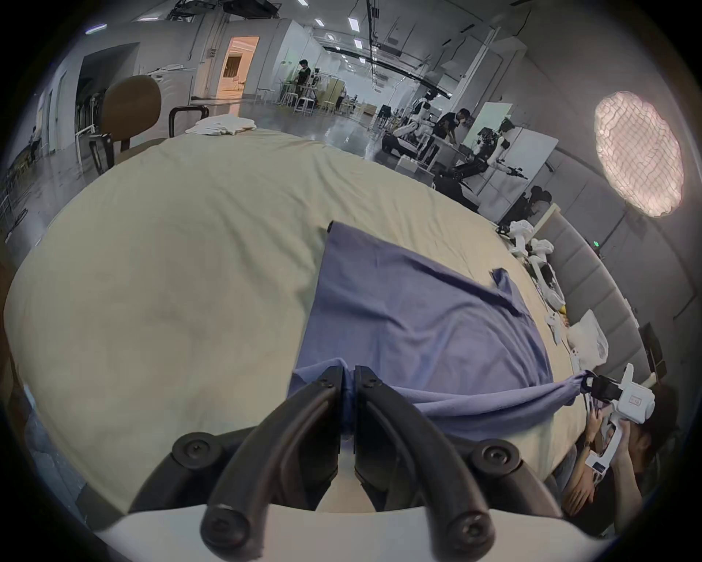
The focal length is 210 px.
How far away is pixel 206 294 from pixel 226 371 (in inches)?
3.95

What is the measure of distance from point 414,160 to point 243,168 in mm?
3377

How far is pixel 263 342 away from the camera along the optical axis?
20.7 cm

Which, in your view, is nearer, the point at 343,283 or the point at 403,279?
the point at 343,283

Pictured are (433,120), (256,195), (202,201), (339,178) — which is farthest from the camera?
(433,120)

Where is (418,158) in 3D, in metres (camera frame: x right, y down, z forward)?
(1.251, -2.321, 3.326)

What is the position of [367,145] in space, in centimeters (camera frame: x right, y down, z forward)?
(30.7, -265.5, 346.1)

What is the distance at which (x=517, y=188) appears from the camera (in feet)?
6.71

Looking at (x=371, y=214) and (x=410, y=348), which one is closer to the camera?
(x=410, y=348)

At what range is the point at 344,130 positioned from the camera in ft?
12.85

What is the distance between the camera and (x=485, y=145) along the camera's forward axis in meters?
1.91

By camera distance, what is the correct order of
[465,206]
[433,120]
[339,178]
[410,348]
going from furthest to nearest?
[433,120], [465,206], [339,178], [410,348]

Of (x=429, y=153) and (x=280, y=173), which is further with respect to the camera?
(x=429, y=153)

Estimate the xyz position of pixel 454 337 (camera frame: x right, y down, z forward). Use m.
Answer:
(0.174, 0.094, 0.316)

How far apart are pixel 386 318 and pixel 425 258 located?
19.4 centimetres

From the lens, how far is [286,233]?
0.33 meters

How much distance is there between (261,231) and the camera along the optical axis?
0.31 metres

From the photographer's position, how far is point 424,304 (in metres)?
0.34

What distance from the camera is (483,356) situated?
311 mm

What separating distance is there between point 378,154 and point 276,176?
3429 mm

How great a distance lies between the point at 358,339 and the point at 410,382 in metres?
0.09

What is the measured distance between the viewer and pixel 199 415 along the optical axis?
0.13 metres

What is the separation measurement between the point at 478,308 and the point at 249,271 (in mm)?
440
